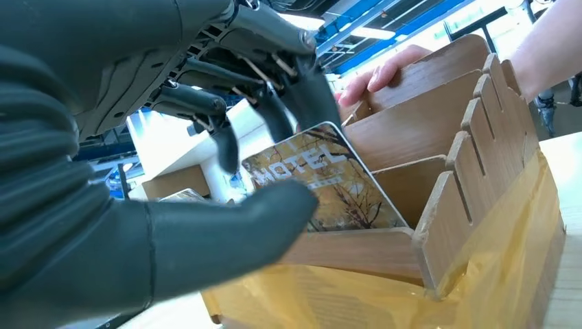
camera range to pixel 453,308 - 81 mm
